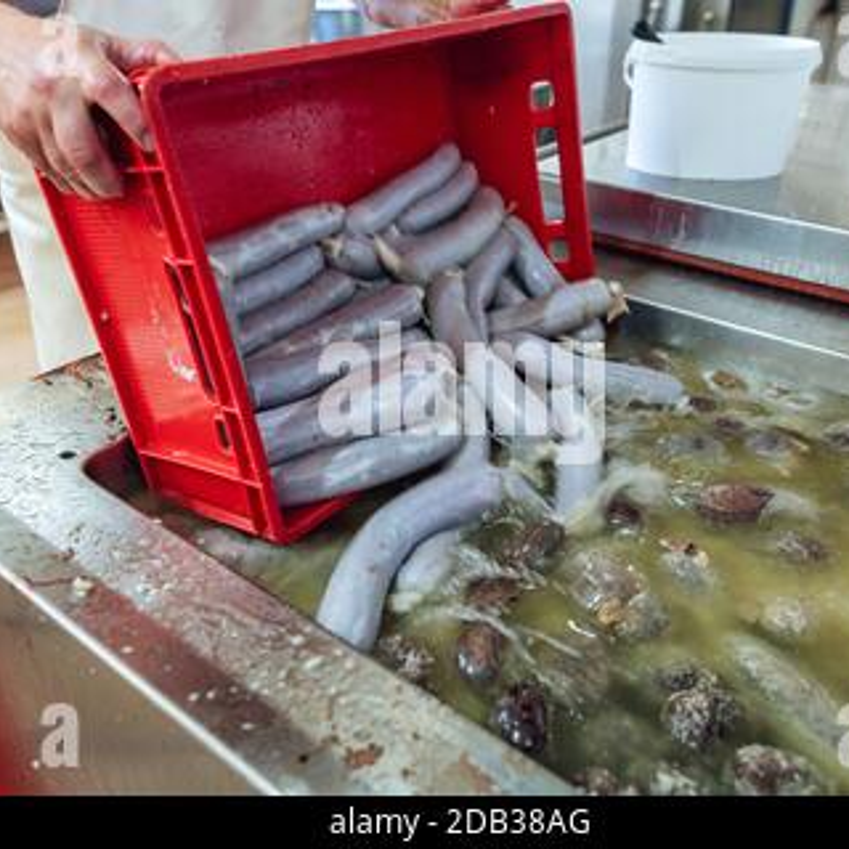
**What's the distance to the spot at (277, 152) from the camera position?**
Approximately 119.7 cm.

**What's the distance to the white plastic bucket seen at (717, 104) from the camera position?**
Approximately 151.2 cm.

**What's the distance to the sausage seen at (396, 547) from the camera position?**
Approximately 102.6 cm.

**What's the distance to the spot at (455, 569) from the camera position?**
Approximately 104.6 cm.

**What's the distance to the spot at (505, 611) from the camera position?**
Approximately 100.6 cm.

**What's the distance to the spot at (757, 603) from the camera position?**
Approximately 102.4 cm.

